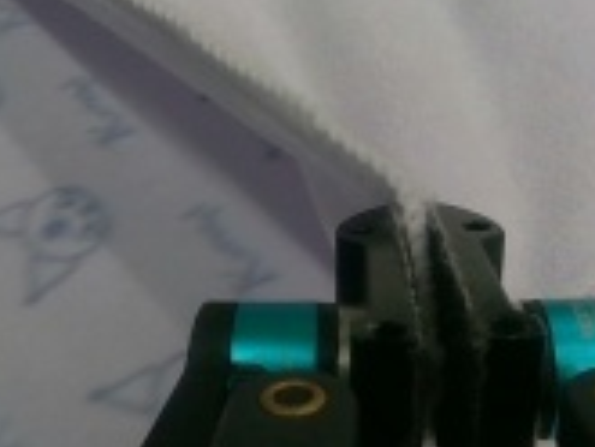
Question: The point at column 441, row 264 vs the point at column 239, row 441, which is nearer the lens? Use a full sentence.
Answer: Out of the point at column 441, row 264 and the point at column 239, row 441, closest to the camera is the point at column 239, row 441.

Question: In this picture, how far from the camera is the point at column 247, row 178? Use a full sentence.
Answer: The camera sees the point at column 247, row 178 at a depth of 7.3 inches.

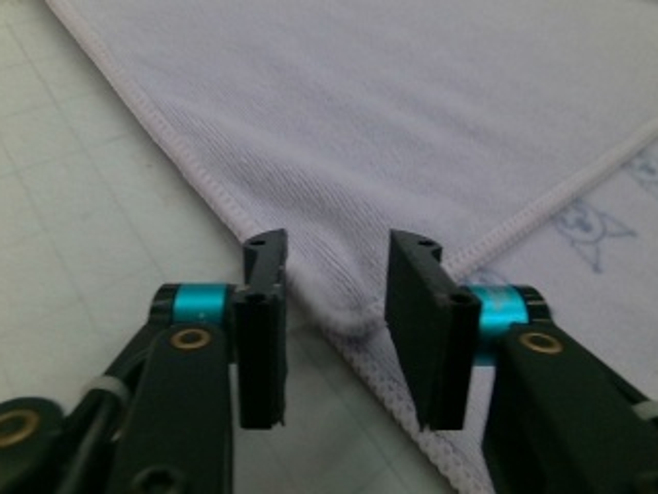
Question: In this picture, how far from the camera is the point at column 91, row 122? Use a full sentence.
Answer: The camera sees the point at column 91, row 122 at a depth of 5.4 inches.

